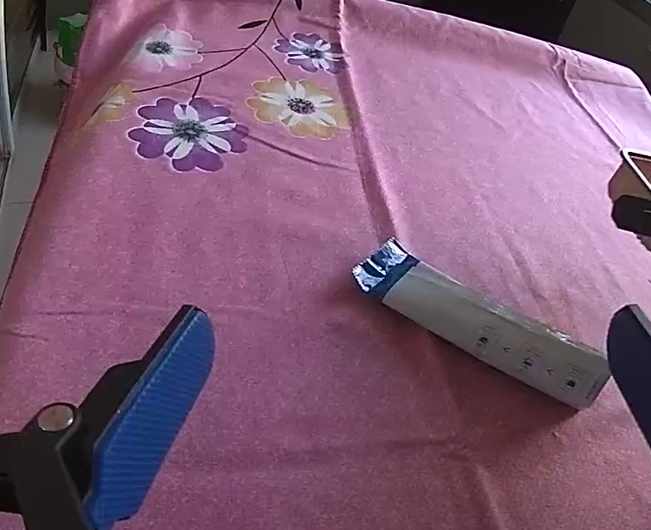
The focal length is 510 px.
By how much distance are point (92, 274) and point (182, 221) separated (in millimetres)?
53

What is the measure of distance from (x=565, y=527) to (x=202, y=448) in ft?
0.47

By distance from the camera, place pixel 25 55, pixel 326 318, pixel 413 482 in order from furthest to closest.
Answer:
pixel 25 55 → pixel 326 318 → pixel 413 482

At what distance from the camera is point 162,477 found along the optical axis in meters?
0.16

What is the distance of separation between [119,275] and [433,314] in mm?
139

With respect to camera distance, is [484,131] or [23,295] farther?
[484,131]

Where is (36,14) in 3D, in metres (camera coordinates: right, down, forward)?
(-1.004, -0.758, 1.367)

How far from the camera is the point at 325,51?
0.40 metres

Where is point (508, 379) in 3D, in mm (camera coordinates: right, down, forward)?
(82, 55, 223)

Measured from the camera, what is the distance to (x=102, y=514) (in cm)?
7.0

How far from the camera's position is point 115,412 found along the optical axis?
8.2 centimetres

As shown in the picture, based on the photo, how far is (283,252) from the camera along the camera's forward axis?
24.7 centimetres

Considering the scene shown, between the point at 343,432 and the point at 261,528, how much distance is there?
0.05 m

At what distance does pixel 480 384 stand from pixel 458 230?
10.1cm

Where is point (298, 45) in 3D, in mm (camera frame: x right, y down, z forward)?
(-26, -179, 398)

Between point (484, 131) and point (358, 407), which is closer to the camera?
point (358, 407)

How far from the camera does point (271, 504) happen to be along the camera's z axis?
16.6 centimetres

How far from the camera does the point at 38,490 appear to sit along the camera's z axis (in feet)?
0.20

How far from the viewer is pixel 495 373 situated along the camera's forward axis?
224 millimetres

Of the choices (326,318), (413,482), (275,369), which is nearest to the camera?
(413,482)

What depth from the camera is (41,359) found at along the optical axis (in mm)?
178

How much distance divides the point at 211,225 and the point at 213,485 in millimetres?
126

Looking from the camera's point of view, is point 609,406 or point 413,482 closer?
point 413,482
